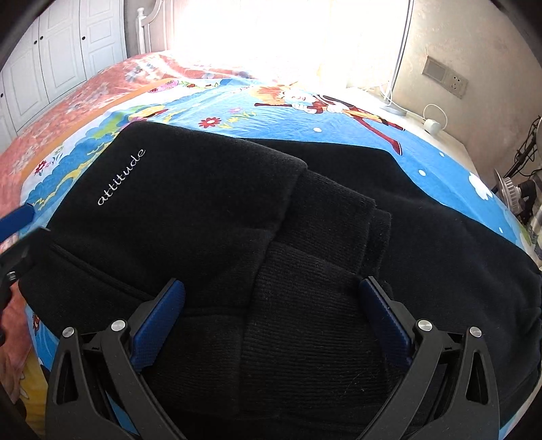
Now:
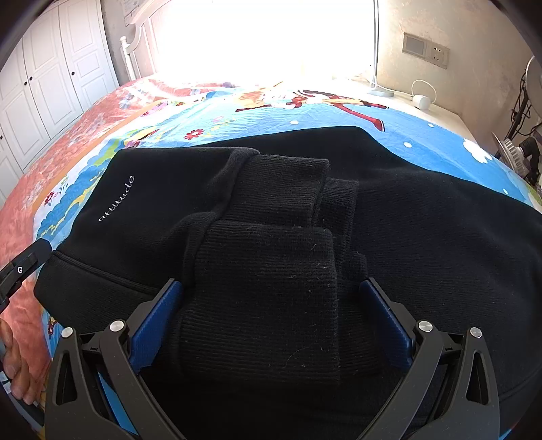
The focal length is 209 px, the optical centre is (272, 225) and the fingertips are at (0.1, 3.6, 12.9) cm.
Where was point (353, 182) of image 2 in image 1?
[387, 214]
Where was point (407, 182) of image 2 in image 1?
[427, 215]
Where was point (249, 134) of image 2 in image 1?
[273, 135]
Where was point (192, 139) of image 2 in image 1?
[208, 128]
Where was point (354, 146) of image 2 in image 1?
[383, 171]
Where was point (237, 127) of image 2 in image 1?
[258, 123]
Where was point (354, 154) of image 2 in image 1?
[382, 178]
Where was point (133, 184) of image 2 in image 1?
[141, 159]
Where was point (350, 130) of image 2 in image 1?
[380, 154]
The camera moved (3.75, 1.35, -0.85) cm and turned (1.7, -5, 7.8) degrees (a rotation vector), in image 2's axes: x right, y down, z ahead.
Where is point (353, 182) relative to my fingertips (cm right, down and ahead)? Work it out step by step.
Match in image 1: (387, 214)
Lens distortion: too large to triangulate
Depth by eye ≈ 14.5 cm
Right of the camera ≈ 6.0 cm
Down from the camera ≈ -3.2 cm
Offset = (right, down, depth) − fingertips = (6.0, -3.2, 14.5) − (0.1, 3.6, 12.9) = (5.9, -6.8, 1.6) cm
Would the fingertips close on that exact spot? no
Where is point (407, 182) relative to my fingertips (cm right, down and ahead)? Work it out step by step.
Match in image 1: (427, 215)
Lens distortion: too large to triangulate
Depth by eye ≈ 14.6 cm
Right of the camera ≈ 11.3 cm
Down from the camera ≈ -3.6 cm
Offset = (right, down, depth) − fingertips = (11.3, -3.6, 14.6) − (0.1, 3.6, 12.9) = (11.2, -7.2, 1.7) cm
Would the fingertips close on that exact spot? no
